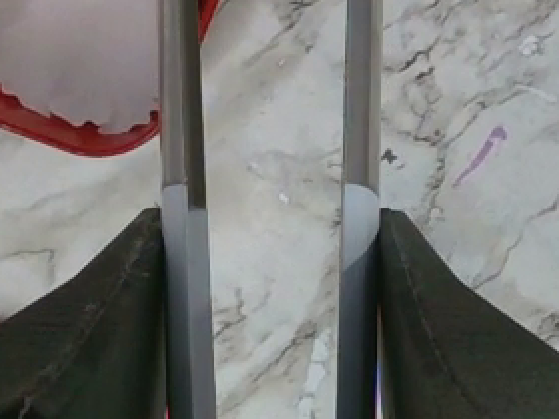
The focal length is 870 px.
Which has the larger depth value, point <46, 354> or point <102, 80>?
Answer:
point <102, 80>
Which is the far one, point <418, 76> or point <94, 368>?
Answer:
point <418, 76>
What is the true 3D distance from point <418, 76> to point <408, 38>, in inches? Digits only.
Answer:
0.5
